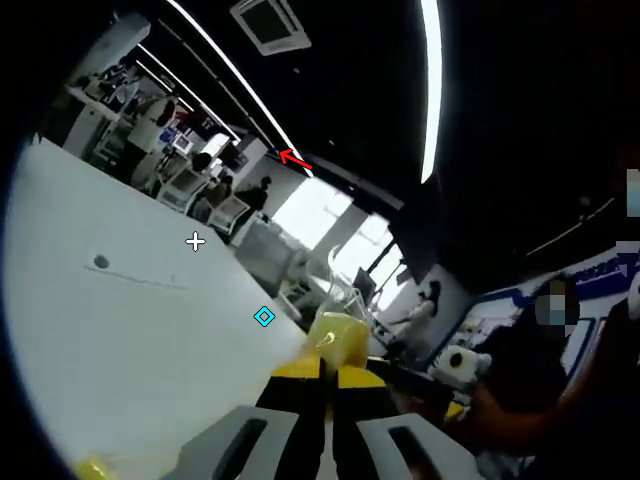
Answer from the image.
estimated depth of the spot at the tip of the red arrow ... 5.3 metres
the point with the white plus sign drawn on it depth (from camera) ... 0.7 metres
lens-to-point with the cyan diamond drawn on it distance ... 0.7 metres
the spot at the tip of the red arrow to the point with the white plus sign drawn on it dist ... 5.4 metres
